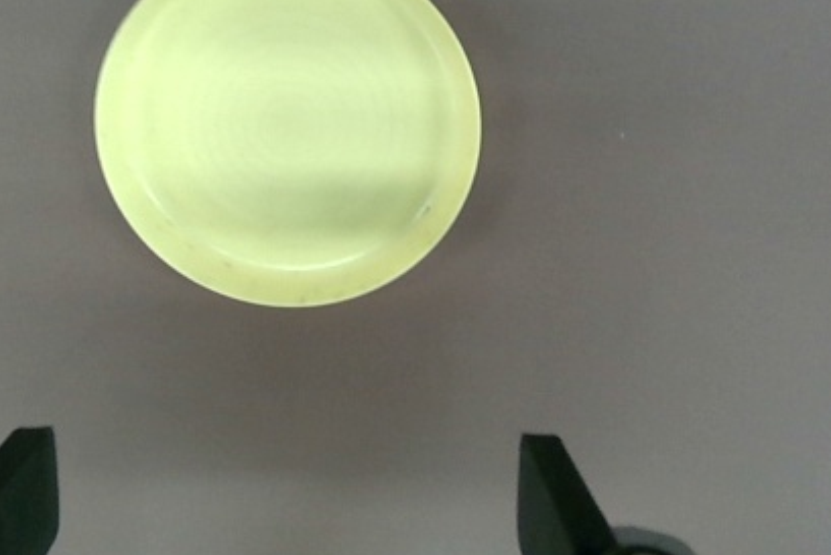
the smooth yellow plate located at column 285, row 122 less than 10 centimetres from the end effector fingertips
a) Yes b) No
b) No
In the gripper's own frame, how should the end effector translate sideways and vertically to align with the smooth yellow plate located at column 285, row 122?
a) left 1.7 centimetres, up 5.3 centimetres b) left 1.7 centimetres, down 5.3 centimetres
a) left 1.7 centimetres, up 5.3 centimetres
